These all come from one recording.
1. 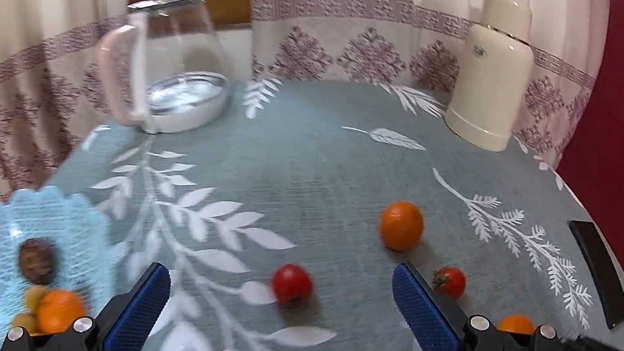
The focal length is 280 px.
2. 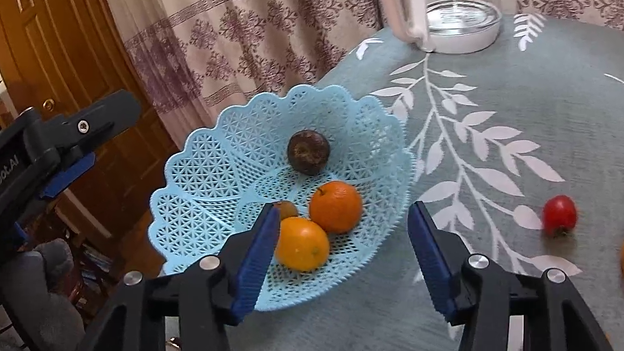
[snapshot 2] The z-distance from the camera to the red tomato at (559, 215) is 14.0 cm.
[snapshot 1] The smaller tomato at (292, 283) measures 2.7 cm across.
